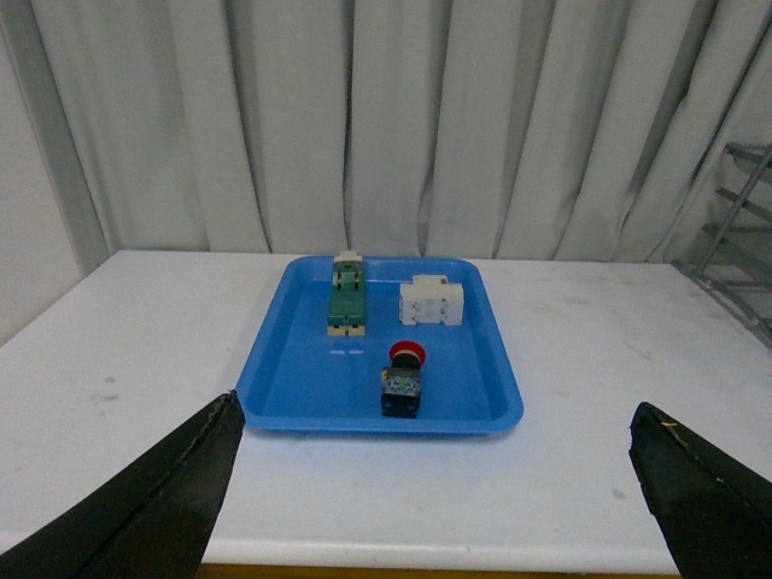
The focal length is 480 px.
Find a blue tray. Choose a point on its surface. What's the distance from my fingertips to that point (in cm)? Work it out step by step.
Where the fingertips would meet: pixel (427, 398), depth ≈ 10.2 cm
Blue tray: pixel (306, 379), depth ≈ 50.2 cm
Forward = object depth - fingertip depth = 50.2 - 10.2 = 40.0 cm
Right of the fingertips ≈ -9.1 cm
Down from the fingertips ≈ 6.4 cm
Total distance = sqrt(forward^2 + right^2 + down^2) = sqrt(40.0^2 + (-9.1)^2 + 6.4^2) = 41.5 cm
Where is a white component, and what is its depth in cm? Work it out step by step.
Position in the image: (430, 300)
Opposite edges: (401, 299), (463, 300)
Span in pixels = sqrt((463 - 401)^2 + (300 - 299)^2) = 62 px
Real span ≈ 7.5 cm
Depth = focal length * real span / span in pixels = 480 * 7.5 / 62 = 58.1 cm
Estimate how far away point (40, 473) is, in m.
0.40
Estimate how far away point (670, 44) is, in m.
0.55
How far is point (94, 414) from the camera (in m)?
0.46
